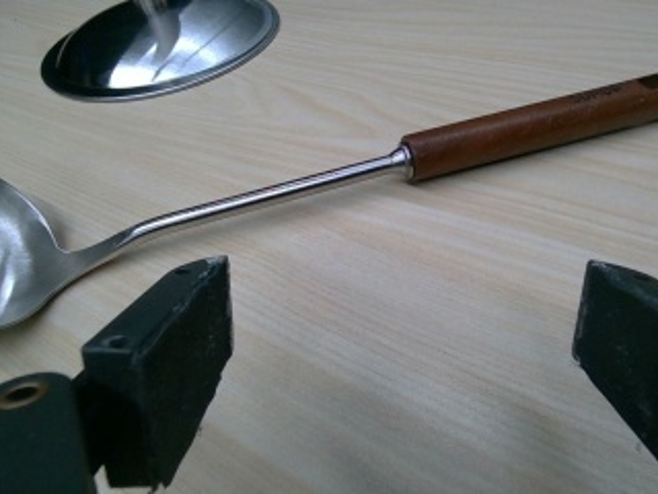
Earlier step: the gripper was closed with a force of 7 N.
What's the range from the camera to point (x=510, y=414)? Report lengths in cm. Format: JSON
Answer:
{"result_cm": 11.3}
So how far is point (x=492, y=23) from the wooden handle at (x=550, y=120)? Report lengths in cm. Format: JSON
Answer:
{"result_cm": 12.3}
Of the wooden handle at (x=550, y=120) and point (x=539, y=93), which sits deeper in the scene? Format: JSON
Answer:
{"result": "point (x=539, y=93)"}
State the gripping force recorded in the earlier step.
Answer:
The gripping force recorded was 7 N.
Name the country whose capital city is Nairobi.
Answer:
Nairobi is the capital of Kenya.
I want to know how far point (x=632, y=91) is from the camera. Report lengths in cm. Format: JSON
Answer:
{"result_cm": 16.7}
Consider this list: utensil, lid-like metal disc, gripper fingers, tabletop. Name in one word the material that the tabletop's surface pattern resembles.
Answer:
Wood
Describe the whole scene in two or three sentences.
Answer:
A metal kitchen utensil with a brown handle lies diagonally across a light wood-grain surface, its head cut off by the left edge. A shiny, round metal object that looks like a lid is partly visible at the top left. Two dark gripper fingers reach in from the bottom corners.
